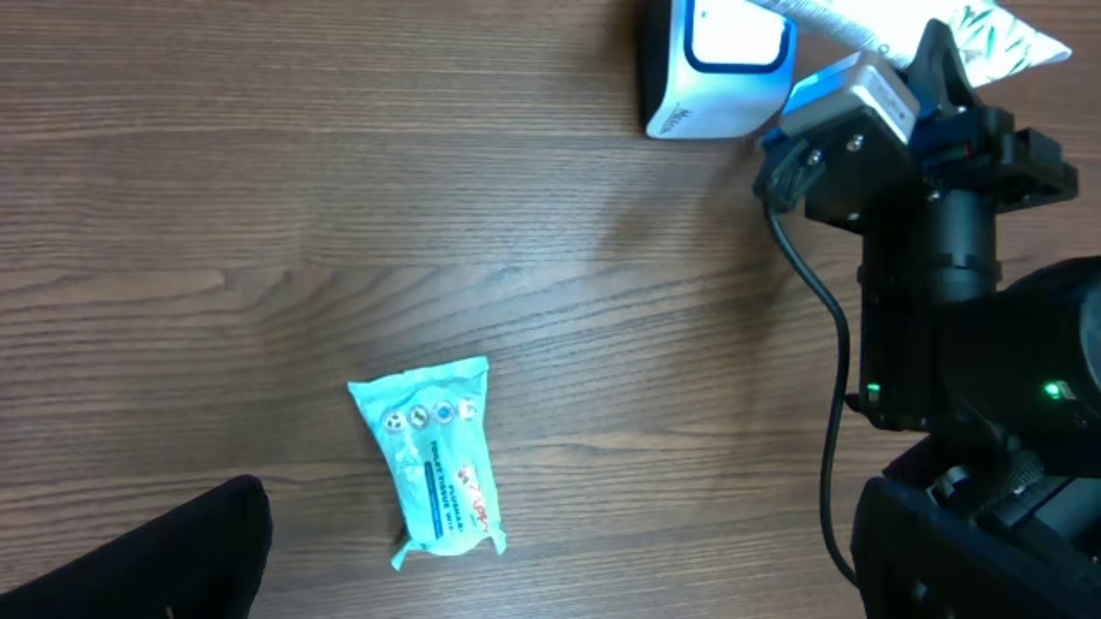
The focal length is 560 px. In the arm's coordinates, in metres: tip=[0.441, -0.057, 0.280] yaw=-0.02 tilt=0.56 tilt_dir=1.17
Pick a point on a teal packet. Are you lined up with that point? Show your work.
Teal packet: at (422, 404)
Going straight down, the gripper lands at: (456, 387)
Error right in the picture ≈ -0.021 m
Error up in the picture ≈ -0.010 m
Picture right, in the arm's axes = (cos(yaw), sin(yaw)) = (cos(-0.02), sin(-0.02)) = (1.000, -0.020)
Picture up, in the arm's axes = (-sin(yaw), cos(yaw)) = (0.020, 1.000)
Move = error right × picture right + error up × picture up = -0.021 × (1.000, -0.020) + (-0.010) × (0.020, 1.000) = (-0.021, -0.010) m
Target = tip + move = (0.441, -0.057) + (-0.021, -0.010) = (0.420, -0.067) m
Length of the move = √((-0.021)² + (-0.010)²) = 0.023 m
Lined up (within 0.02 m)? 0.023 ≥ 0.02, so no
